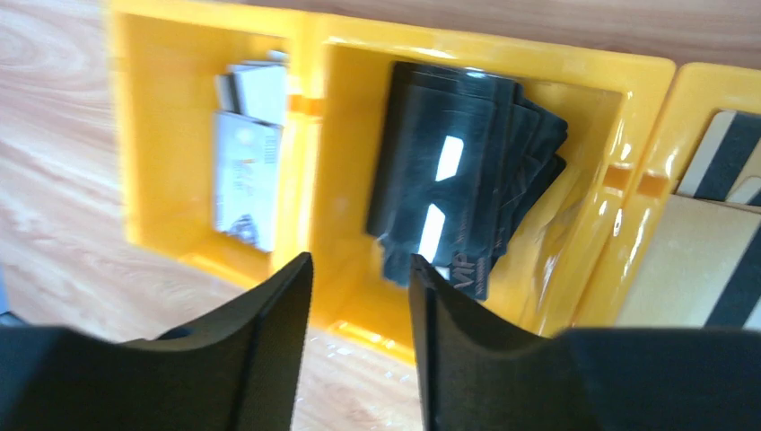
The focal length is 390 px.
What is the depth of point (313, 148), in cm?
15.9
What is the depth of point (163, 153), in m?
0.229
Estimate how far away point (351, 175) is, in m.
0.191
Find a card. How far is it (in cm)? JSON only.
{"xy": [247, 138], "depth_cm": 24.5}
